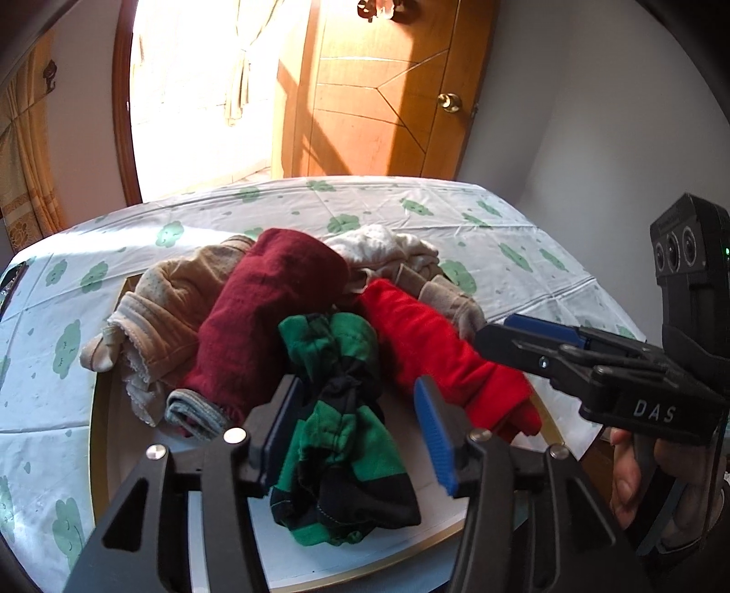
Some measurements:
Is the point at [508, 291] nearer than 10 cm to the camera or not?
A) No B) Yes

A

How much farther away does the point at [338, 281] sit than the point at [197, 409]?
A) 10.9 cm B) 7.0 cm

B

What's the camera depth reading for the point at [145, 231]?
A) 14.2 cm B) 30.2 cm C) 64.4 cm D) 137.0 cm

B

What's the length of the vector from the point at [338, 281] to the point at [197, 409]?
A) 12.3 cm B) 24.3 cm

A

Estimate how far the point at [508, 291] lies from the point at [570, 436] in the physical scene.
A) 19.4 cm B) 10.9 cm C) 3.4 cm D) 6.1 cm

A

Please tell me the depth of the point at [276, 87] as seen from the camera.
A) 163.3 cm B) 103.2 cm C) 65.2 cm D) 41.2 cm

B

